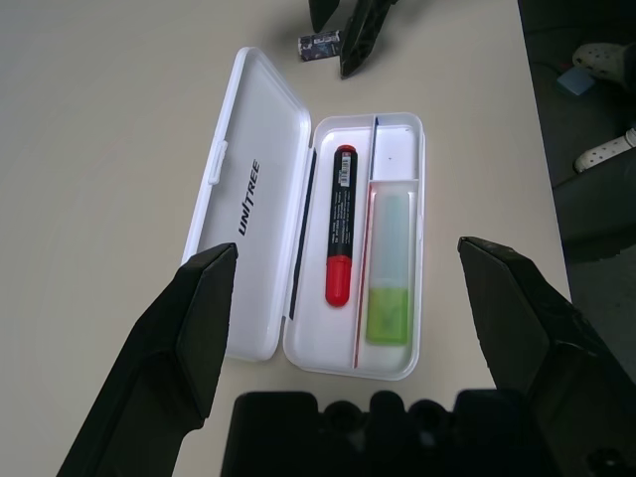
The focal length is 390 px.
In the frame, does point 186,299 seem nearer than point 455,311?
Yes

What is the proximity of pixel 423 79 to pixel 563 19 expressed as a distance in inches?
48.53

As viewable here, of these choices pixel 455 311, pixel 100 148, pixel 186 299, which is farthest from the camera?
pixel 100 148

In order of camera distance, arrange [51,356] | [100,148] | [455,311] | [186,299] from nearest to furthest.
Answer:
[186,299]
[455,311]
[51,356]
[100,148]

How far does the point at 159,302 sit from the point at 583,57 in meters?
1.37

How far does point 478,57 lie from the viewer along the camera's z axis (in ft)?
1.08

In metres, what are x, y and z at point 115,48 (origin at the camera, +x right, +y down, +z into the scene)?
(-0.228, -0.214, 0.443)

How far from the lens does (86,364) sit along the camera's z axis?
0.29m

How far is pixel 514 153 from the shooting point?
0.939ft

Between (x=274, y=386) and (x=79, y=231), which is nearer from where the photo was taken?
(x=274, y=386)

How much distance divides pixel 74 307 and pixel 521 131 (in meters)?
0.38

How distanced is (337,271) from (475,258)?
0.525 ft

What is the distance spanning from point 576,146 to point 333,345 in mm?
1099

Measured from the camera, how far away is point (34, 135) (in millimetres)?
413

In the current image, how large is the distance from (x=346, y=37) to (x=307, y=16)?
83mm

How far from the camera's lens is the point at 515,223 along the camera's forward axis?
26.5 centimetres

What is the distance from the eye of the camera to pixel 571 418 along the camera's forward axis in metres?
0.07

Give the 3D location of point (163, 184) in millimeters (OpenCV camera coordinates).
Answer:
(-136, -47, 349)

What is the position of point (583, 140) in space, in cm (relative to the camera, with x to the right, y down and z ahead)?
(72.4, -26.1, 105.3)

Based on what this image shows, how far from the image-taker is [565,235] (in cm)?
44.2

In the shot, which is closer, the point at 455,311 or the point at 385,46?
the point at 455,311

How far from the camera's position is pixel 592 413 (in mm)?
69

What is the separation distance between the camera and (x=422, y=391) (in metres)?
0.24
